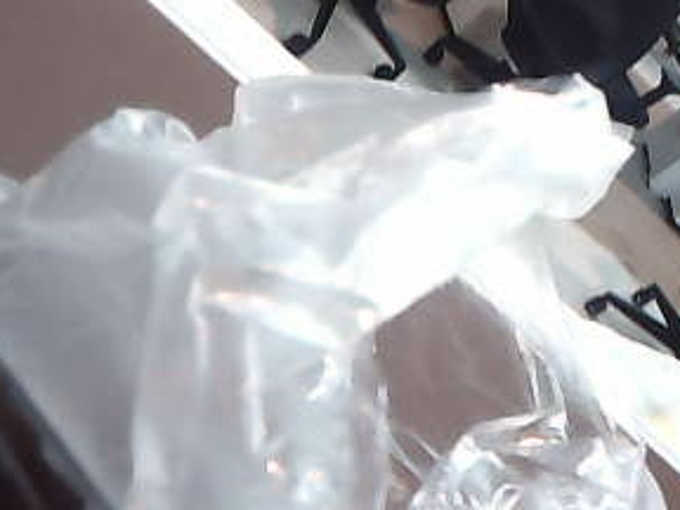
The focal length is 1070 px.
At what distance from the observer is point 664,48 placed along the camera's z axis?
341.4 cm

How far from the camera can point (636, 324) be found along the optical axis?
341.2 cm

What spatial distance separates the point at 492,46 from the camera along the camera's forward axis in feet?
12.096

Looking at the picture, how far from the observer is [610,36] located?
10.214 feet

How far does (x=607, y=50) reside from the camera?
311.7cm

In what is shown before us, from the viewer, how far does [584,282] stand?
11.091 ft

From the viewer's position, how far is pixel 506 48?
3310 mm

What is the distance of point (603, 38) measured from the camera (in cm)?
313.3

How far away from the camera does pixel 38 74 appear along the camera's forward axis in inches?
23.53
